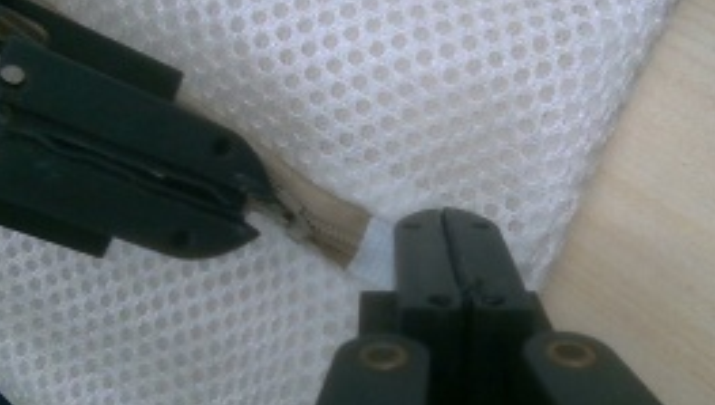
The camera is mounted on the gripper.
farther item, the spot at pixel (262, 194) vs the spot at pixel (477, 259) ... the spot at pixel (262, 194)
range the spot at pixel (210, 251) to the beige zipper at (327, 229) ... 2.4 centimetres
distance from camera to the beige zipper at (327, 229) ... 11.0 centimetres
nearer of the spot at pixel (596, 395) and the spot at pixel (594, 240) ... the spot at pixel (596, 395)
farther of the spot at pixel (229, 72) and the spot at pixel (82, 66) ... the spot at pixel (229, 72)
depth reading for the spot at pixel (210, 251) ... 9.4 centimetres
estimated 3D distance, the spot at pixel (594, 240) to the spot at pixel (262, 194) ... 5.8 centimetres
